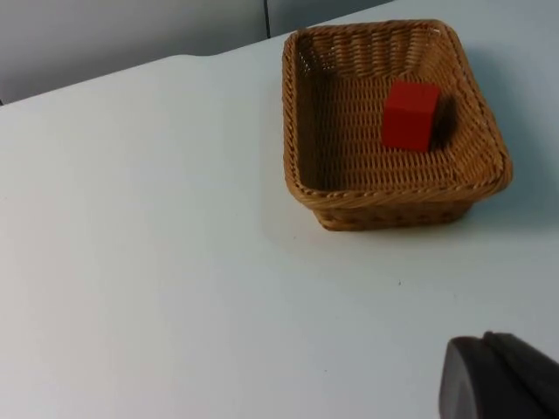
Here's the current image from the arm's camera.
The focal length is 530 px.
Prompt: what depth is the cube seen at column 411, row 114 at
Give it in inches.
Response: That's 21.9 inches.

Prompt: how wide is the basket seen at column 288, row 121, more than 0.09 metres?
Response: Yes.

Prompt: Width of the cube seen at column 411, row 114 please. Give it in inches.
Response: Looks like 2.0 inches.

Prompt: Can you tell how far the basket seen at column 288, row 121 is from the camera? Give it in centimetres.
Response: About 54.2 centimetres from the camera.

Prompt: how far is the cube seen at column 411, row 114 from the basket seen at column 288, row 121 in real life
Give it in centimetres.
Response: It comes to 12.8 centimetres.

